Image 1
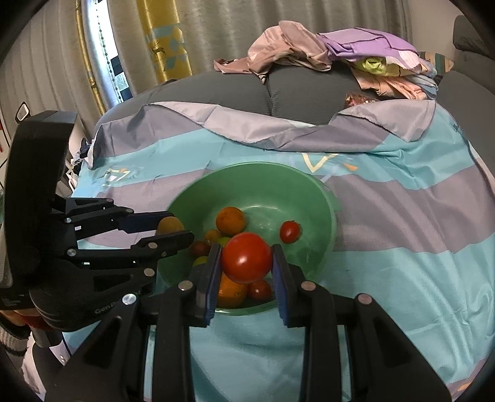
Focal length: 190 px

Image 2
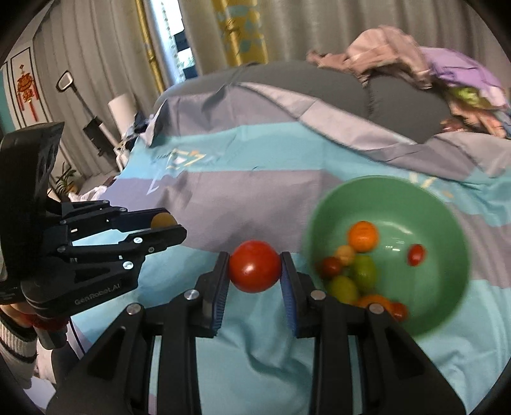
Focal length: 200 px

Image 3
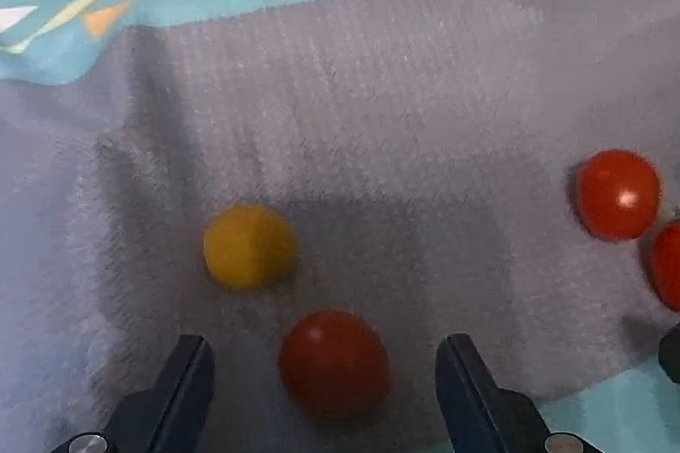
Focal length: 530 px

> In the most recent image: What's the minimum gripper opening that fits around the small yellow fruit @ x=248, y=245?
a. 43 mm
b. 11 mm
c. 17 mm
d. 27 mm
d
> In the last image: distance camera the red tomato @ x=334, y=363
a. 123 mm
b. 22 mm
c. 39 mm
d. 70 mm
a
